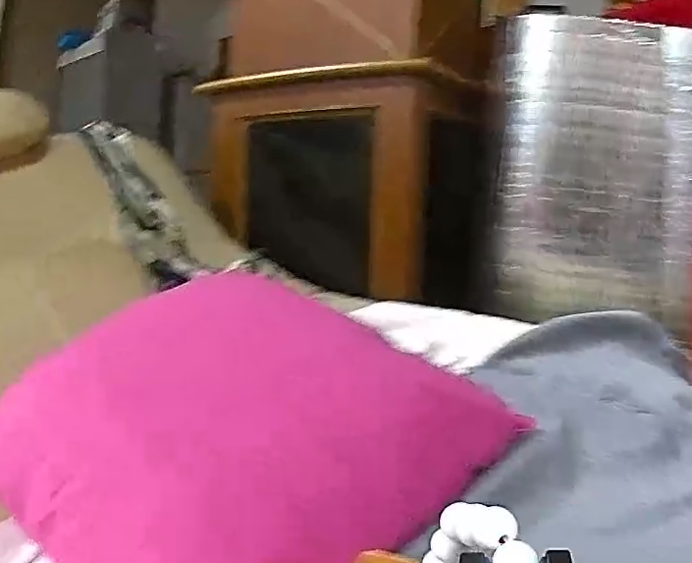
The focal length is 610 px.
Which one's further back, the spot at pixel (239, 36) or the spot at pixel (373, 426)?
spot at pixel (239, 36)
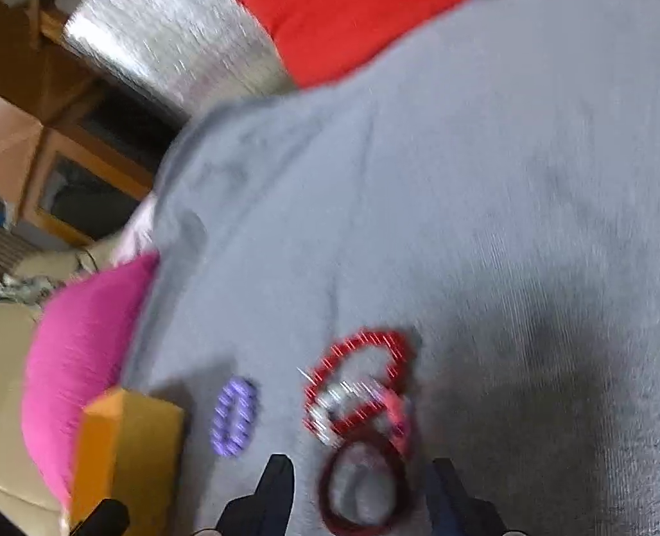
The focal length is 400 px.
Which one's further back, the spot at pixel (284, 495) or the spot at pixel (386, 526)?
spot at pixel (386, 526)
